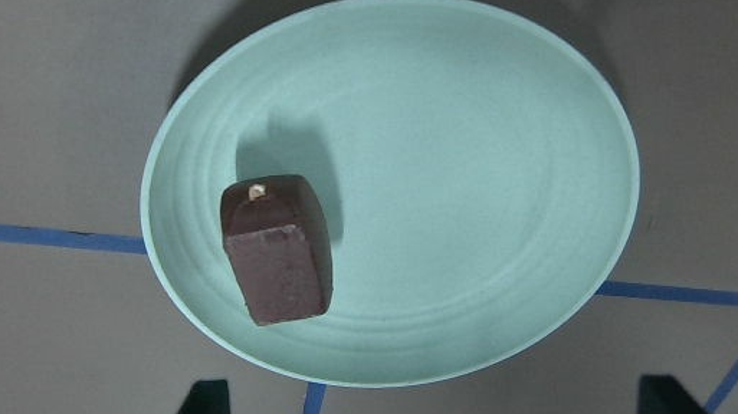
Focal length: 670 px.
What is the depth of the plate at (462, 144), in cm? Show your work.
Actual size ≈ 19.1 cm
Opposite edges: (143, 190), (638, 190)
Apparent size = 638 − 143 = 495 px
Depth = focal length × actual size / apparent size = 670 × 19.1 / 495 = 25.9 cm
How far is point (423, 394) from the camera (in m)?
0.370
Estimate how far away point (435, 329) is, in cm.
32.4
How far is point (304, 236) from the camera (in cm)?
24.3
